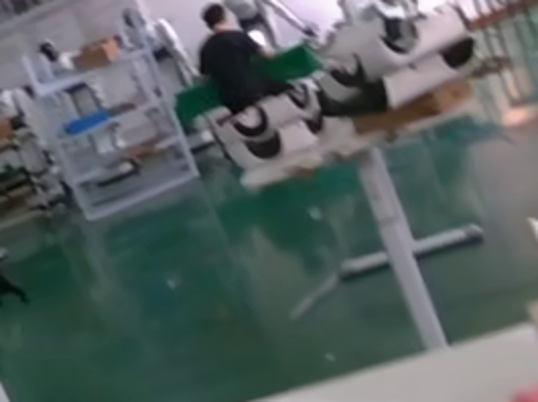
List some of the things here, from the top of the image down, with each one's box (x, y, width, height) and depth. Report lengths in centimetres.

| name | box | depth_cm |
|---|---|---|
| white shelf rack | [24, 37, 175, 184] | 547.2 |
| white robot base | [209, 81, 116, 90] | 186.7 |
| white table | [242, 106, 241, 245] | 180.2 |

